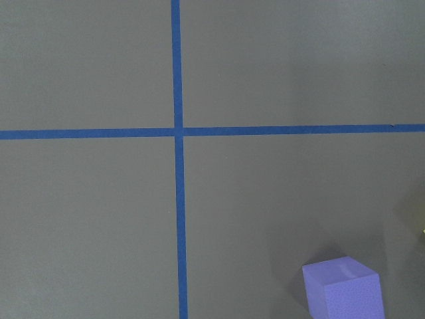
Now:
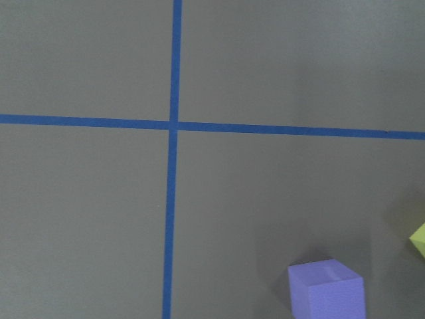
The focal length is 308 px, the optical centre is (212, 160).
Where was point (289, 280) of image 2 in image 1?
[304, 280]
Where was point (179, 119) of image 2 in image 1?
[184, 125]
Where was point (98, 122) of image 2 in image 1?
[104, 133]
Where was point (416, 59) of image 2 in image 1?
[418, 51]
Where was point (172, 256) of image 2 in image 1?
[185, 262]
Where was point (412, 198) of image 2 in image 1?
[423, 190]
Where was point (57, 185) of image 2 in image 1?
[67, 198]
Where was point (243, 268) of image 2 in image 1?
[257, 271]
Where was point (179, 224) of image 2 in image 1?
[190, 229]
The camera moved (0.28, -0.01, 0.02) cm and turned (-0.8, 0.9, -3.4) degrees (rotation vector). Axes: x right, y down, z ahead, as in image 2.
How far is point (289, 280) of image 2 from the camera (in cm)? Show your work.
In image 1: (304, 280)
Lens distortion: small
Without the rotation = (304, 280) rotated by (0.8, -0.9, 3.4) degrees = (291, 280)
Shift in x = 291 - 289 = 2 px, too small to triangulate
Estimated depth ~ 37.2 cm
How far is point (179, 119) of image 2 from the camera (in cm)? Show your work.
In image 1: (184, 125)
Lens distortion: small
Without the rotation = (184, 125) rotated by (0.8, -0.9, 3.4) degrees = (181, 119)
Shift in x = 181 - 179 = 2 px, too small to triangulate
Estimated depth ~ 36.0 cm
